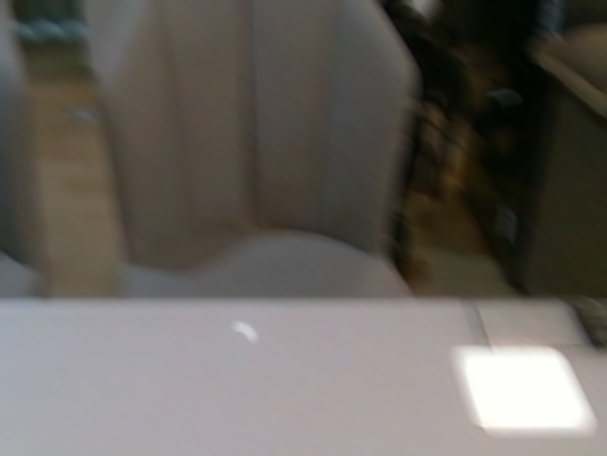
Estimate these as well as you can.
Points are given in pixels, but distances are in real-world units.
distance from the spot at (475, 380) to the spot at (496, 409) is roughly 39 mm
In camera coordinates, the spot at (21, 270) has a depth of 1285 mm.
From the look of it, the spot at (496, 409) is 661 mm from the camera.
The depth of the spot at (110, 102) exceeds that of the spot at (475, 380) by 411 mm.
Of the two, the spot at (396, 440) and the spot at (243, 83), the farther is the spot at (243, 83).
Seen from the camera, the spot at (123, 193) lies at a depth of 1174 mm.
